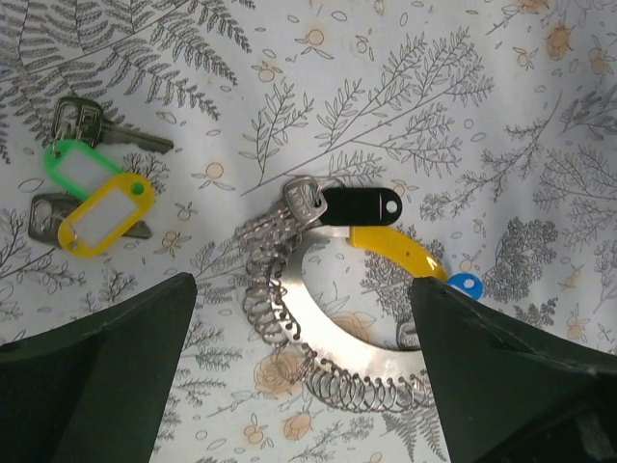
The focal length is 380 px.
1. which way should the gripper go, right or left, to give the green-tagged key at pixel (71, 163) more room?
right
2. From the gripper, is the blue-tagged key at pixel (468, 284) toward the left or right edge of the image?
right
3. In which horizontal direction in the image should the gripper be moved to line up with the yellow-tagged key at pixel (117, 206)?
left
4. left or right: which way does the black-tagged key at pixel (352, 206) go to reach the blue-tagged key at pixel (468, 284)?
right
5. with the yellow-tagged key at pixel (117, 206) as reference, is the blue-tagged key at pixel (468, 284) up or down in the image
down
